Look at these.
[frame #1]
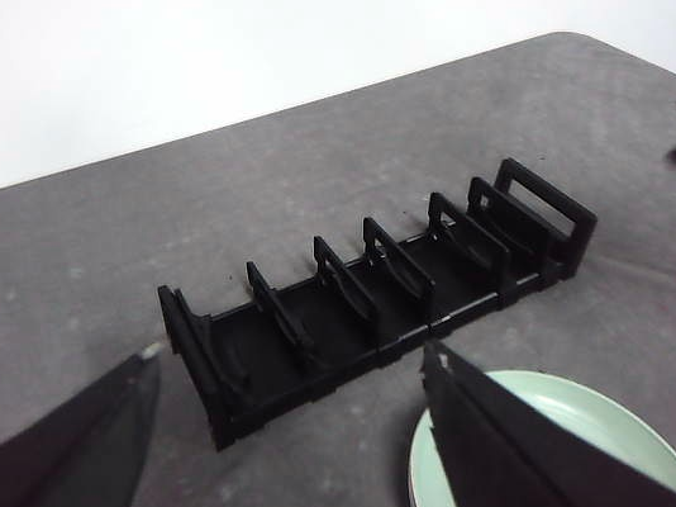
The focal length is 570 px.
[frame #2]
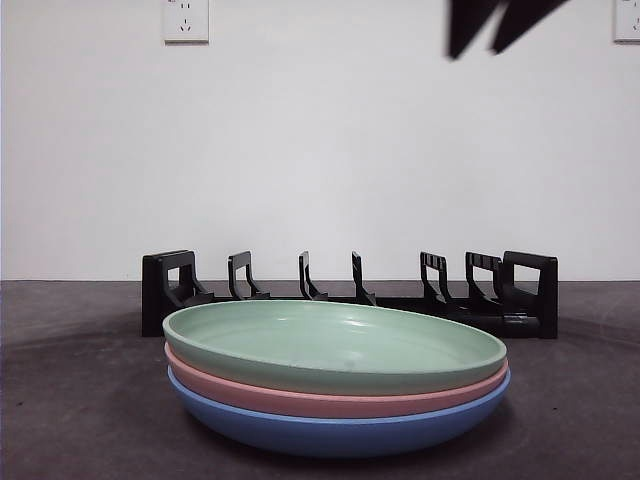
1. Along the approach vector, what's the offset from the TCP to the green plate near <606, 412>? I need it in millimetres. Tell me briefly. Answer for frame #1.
About 272mm along the axis.
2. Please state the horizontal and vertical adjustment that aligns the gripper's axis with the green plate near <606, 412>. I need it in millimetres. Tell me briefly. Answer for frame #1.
248mm right and 231mm down.
